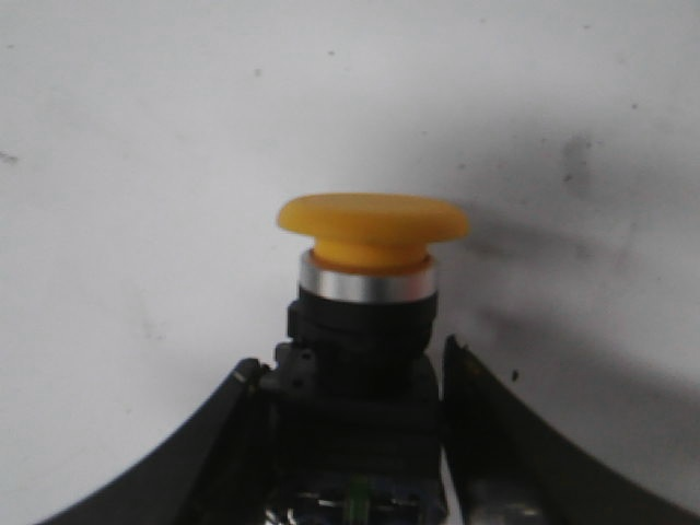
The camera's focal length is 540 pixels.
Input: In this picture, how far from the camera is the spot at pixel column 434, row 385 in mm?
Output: Somewhere near 99 millimeters.
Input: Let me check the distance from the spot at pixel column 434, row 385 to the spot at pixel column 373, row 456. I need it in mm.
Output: About 17 millimeters apart.
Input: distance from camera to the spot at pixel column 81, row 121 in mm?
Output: About 167 millimeters.
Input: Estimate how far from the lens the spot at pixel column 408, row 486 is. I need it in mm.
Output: 95 millimeters.
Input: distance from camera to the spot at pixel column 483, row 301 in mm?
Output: Roughly 147 millimeters from the viewpoint.
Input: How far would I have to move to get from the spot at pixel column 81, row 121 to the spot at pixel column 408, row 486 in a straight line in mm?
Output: 142 millimeters
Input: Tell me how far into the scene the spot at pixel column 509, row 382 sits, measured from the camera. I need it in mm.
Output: Estimated at 148 millimeters.
